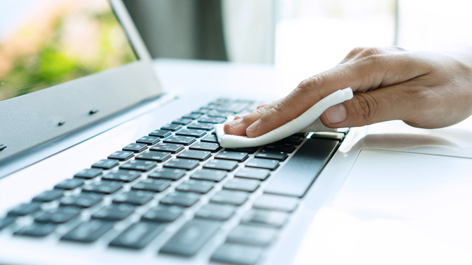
Q: Let me know the depth of the black key located at <302, 168>. In inches, please. Just the number.
A: 12.8
Q: How far away does the keyboard key located at <191, 237> sit from the point where this was shot? In inches, please. Just the number.
A: 9.9
Q: What's the distance between the black key located at <302, 168> and the keyboard key located at <191, 237>? In inches, please. Just the number.
A: 3.7
